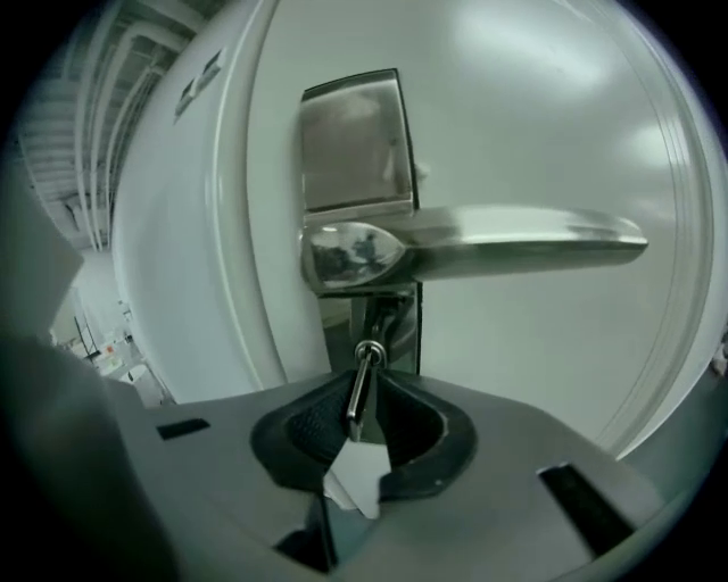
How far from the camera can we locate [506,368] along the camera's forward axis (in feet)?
0.426

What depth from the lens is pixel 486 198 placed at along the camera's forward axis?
0.102 m

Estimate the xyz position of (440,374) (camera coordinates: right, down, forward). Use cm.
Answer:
(7.0, 8.1, 14.3)

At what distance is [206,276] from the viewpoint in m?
0.226

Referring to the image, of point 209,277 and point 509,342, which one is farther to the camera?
point 209,277

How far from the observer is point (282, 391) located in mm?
72

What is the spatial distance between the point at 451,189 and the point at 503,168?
4.8 centimetres

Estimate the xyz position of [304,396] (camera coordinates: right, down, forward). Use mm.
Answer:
(-28, 50, 70)

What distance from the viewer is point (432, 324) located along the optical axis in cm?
13.4

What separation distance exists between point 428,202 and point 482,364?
5.79 inches

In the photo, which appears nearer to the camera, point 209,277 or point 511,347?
point 511,347

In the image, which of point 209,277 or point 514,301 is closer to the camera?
point 514,301

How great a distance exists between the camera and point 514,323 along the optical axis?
0.392 ft

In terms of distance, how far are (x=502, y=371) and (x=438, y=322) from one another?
0.294ft

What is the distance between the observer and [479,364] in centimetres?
13.4

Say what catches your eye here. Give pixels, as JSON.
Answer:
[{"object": "brushed-metal lever door handle", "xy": [479, 241]}, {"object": "thin flat silver key", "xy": [356, 407]}, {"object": "white door", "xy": [546, 102]}]

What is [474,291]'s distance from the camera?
120mm

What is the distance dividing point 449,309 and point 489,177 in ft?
0.345
